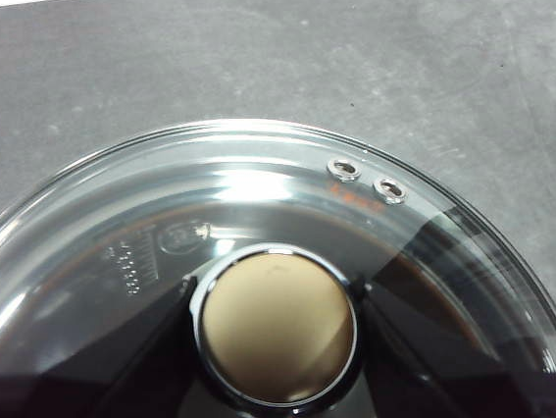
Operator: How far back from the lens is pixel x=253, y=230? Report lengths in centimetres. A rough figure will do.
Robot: 17 centimetres from the camera.
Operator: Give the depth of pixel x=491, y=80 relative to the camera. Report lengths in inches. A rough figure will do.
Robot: I'd say 21 inches.
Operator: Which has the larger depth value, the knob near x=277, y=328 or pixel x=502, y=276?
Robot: It's pixel x=502, y=276.
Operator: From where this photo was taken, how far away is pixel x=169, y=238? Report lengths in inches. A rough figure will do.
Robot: 7 inches, roughly.
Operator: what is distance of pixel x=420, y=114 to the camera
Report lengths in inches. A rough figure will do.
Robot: Estimated at 19 inches.
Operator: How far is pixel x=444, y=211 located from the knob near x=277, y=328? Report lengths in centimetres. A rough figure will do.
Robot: They're about 11 centimetres apart.
